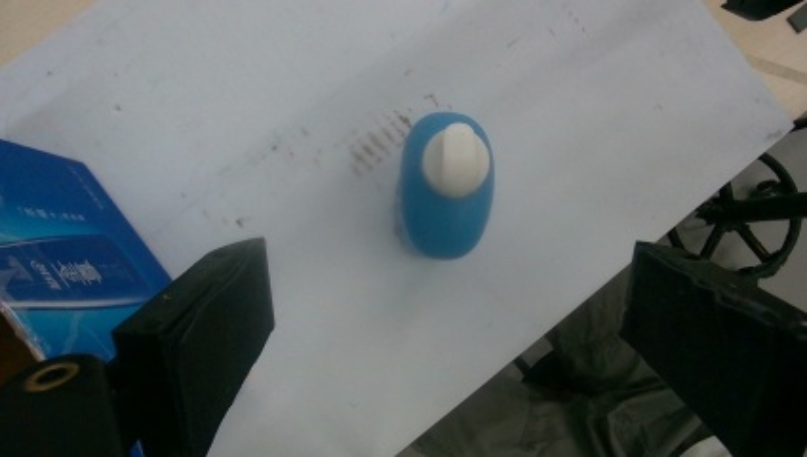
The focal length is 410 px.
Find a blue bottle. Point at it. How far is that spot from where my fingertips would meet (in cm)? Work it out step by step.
Where the fingertips would meet: at (438, 256), depth ≈ 11.4 cm
Blue bottle: at (446, 164), depth ≈ 19.5 cm
Ahead = object depth − fingertip depth = 19.5 − 11.4 = 8.1 cm
Right of the fingertips ≈ 1.0 cm
Down from the fingertips ≈ -3.8 cm
Distance = √(ahead² + right² + down²) = √(8.1² + 1.0² + (-3.8)²) = 9.0 cm
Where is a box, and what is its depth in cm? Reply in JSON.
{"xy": [82, 273], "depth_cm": 27.5}
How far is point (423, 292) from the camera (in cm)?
38.6
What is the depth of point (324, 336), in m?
0.380
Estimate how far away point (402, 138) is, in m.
0.391
